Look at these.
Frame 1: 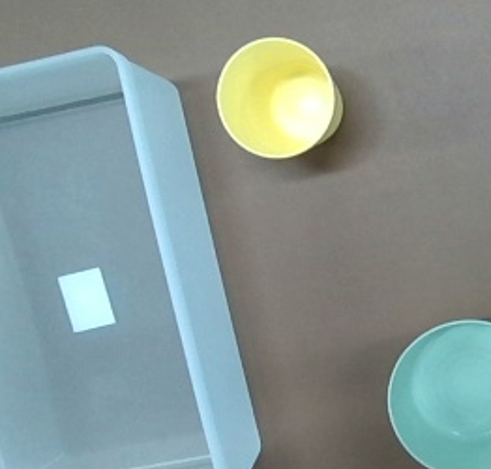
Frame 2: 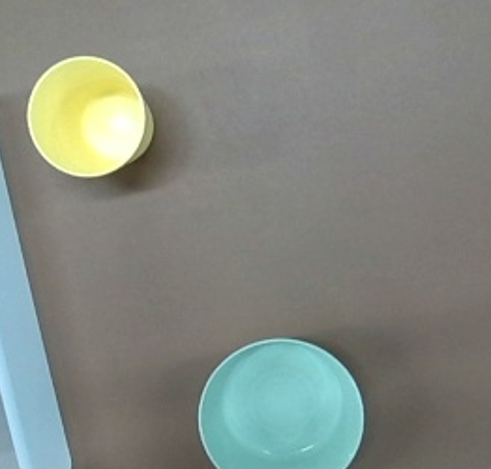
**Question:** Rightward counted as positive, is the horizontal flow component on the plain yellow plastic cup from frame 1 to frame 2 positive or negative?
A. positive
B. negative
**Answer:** B

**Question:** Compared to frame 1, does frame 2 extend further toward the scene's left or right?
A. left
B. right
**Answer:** B

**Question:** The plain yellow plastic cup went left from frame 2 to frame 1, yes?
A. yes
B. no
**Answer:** B

